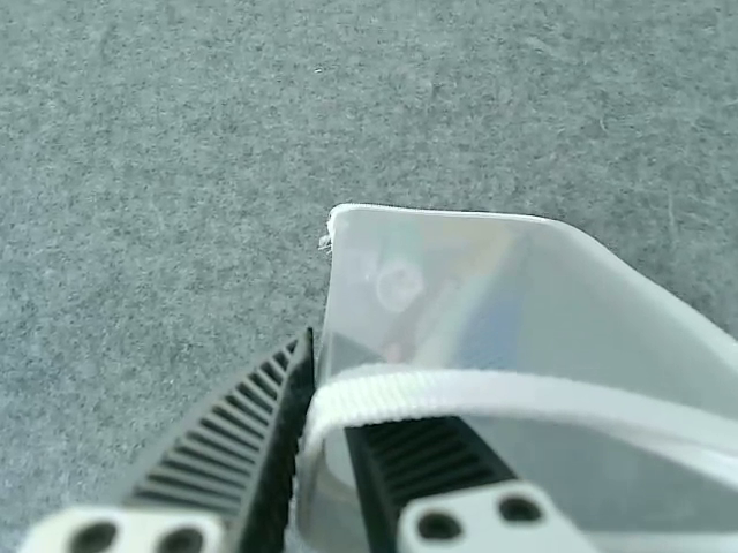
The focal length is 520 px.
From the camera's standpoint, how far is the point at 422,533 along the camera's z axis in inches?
2.89

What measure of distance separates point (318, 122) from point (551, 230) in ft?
0.48

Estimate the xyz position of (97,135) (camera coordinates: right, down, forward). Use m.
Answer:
(-0.167, -0.093, 0.320)

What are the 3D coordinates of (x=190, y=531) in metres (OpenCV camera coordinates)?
(-0.025, 0.034, 0.073)

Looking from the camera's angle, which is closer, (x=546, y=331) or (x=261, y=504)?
(x=261, y=504)

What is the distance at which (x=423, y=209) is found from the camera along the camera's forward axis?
0.28 metres

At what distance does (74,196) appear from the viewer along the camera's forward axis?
308 millimetres

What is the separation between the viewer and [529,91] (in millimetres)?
299

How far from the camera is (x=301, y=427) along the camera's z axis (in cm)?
11.2

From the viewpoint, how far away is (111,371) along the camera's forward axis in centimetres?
27.4

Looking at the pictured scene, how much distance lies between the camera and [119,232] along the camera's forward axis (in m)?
0.30

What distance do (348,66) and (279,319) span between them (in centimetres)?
16.1

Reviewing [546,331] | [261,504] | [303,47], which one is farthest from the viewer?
[303,47]

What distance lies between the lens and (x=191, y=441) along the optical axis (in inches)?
3.66

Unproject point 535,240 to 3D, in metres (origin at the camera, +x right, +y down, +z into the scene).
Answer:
(0.082, -0.023, 0.257)

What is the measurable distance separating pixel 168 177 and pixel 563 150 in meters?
0.22

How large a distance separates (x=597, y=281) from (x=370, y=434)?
0.626ft

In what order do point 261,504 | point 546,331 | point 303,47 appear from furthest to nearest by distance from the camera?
point 303,47 > point 546,331 > point 261,504

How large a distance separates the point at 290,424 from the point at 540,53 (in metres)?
0.28

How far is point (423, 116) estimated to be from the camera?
0.30 m

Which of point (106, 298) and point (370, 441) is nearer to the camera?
point (370, 441)

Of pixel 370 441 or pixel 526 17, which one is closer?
pixel 370 441

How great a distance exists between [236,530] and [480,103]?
0.909ft
